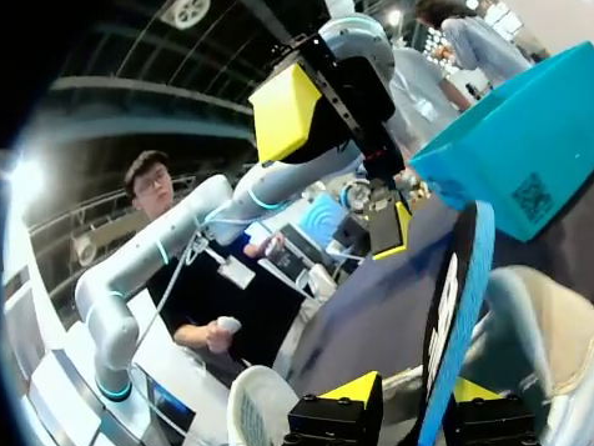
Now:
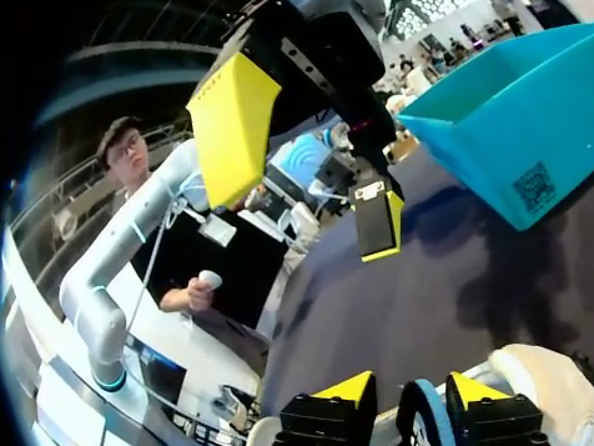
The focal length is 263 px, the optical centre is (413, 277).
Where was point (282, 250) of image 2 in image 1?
[299, 299]
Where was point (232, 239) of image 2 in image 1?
[251, 282]
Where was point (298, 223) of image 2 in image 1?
[316, 283]
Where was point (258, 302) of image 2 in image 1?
[274, 347]
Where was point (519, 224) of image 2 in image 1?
[523, 235]
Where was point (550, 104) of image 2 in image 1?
[536, 120]
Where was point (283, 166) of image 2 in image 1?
[302, 226]
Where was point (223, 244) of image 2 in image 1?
[242, 286]
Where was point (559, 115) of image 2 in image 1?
[545, 130]
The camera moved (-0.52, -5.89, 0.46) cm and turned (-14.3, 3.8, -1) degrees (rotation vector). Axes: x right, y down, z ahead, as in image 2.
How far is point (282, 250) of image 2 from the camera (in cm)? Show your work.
Match in image 1: (299, 299)
Lens distortion: too large to triangulate
Depth ≈ 89.0 cm
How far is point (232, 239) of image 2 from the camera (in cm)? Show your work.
Match in image 1: (251, 282)
Lens distortion: too large to triangulate
Depth ≈ 71.9 cm
